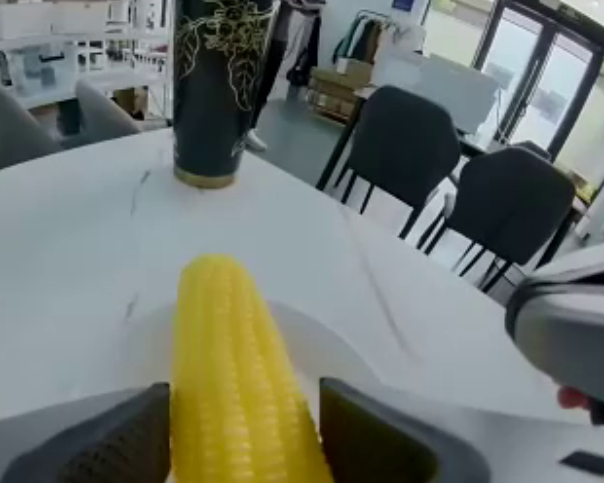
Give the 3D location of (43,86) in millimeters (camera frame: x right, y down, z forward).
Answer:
(-1728, -1108, 1404)

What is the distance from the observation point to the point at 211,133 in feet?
0.736

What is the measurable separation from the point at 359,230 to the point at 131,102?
8.476 ft

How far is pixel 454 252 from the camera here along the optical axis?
203.0cm

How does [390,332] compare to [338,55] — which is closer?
[390,332]

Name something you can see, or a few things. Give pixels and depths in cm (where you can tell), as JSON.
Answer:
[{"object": "tumbler", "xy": [217, 61], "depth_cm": 18.6}, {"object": "corn cob", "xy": [246, 480]}]

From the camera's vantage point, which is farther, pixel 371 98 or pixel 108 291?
pixel 371 98

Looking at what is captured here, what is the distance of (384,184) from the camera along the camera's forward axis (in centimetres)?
128.3

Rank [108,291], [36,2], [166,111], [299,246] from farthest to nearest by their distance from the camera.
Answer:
[166,111] → [36,2] → [299,246] → [108,291]

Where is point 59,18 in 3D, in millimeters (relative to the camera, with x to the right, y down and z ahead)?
(-1385, -1389, 1134)

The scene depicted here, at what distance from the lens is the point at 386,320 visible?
0.209 metres

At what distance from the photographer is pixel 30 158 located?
0.364m

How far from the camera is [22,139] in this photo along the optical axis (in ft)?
1.146

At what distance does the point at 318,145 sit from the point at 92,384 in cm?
285.4

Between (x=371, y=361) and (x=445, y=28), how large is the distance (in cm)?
498.4

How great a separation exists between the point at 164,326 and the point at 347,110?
360.9cm

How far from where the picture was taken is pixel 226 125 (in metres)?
0.225

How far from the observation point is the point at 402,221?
2044 millimetres
